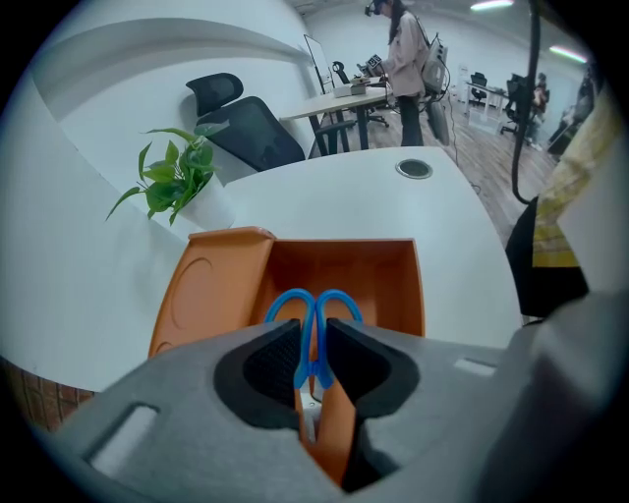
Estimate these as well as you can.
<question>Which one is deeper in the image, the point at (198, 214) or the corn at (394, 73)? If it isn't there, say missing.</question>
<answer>missing</answer>
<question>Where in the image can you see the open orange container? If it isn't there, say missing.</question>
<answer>(378, 277)</answer>
